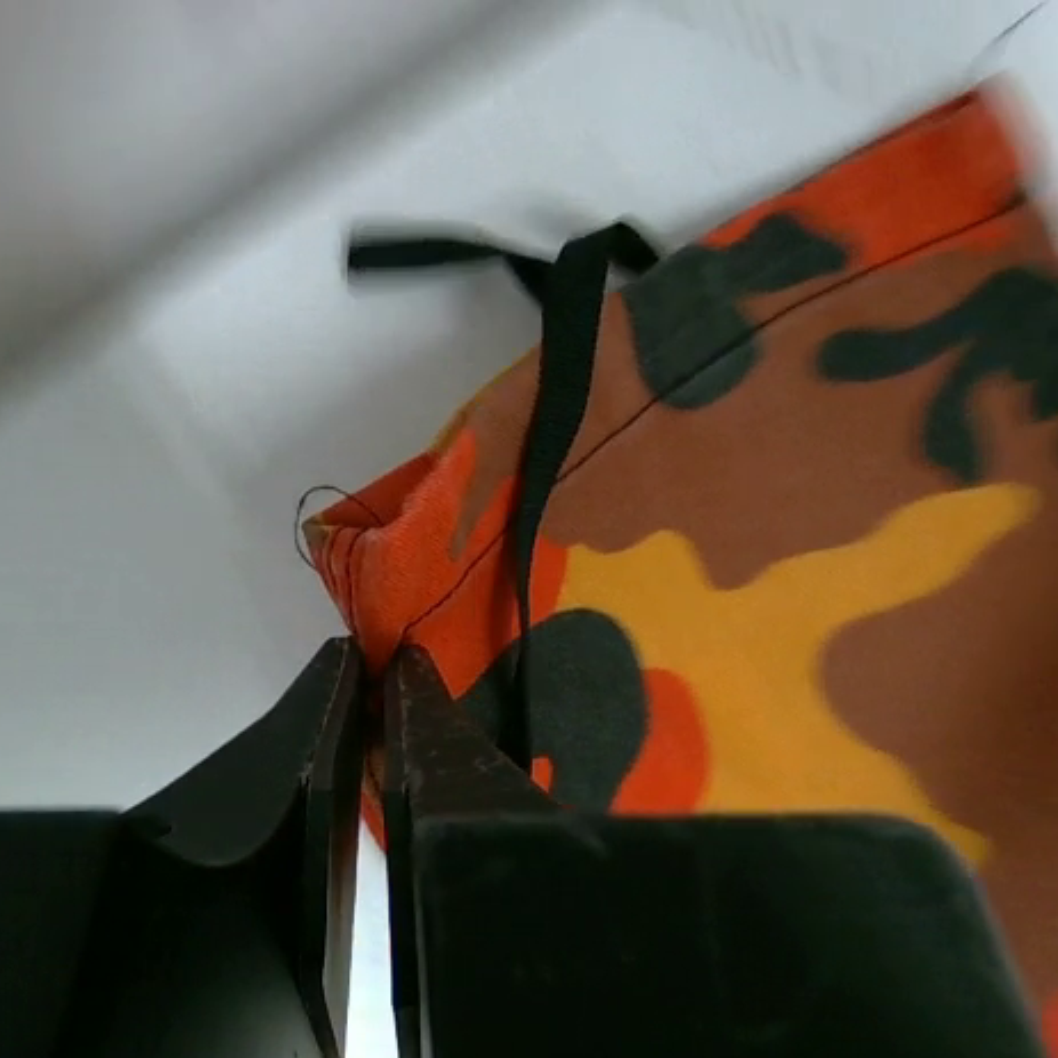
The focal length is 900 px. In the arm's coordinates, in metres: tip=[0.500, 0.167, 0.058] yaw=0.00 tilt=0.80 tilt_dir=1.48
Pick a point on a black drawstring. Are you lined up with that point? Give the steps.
Black drawstring: pixel (567, 286)
Where the gripper would land if it went straight down: (365, 626)
Offset right in the image: about 0.040 m
Offset up in the image: about 0.067 m
Image right, in the arm's axes = (cos(yaw), sin(yaw)) = (cos(0.00), sin(0.00)) = (1.000, 0.000)
Image up, in the arm's axes = (-sin(yaw), cos(yaw)) = (0.000, 1.000)
Move = offset right * image right + offset up * image up = 0.040 * (1.000, 0.000) + 0.067 * (0.000, 1.000) = (0.040, 0.067) m
New position = tip + move = (0.500, 0.167) + (0.040, 0.067) = (0.540, 0.234) m
Length of the move = sqrt(0.040^2 + 0.067^2) = 0.078 m
Lined up (within 0.02 m)? 0.078 >= 0.02, so no
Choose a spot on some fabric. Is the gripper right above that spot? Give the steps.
Fabric: pixel (830, 576)
Where the gripper would land if it went straight down: (365, 626)
Offset right in the image: about 0.094 m
Offset up in the image: about 0.009 m
Image right, in the arm's axes = (cos(yaw), sin(yaw)) = (cos(0.00), sin(0.00)) = (1.000, 0.000)
Image up, in the arm's axes = (-sin(yaw), cos(yaw)) = (0.000, 1.000)
Move = offset right * image right + offset up * image up = 0.094 * (1.000, 0.000) + 0.009 * (0.000, 1.000) = (0.094, 0.009) m
New position = tip + move = (0.500, 0.167) + (0.094, 0.009) = (0.594, 0.176) m
Length of the move = sqrt(0.094^2 + 0.009^2) = 0.094 m
Lined up (within 0.02 m)? 0.094 >= 0.02, so no
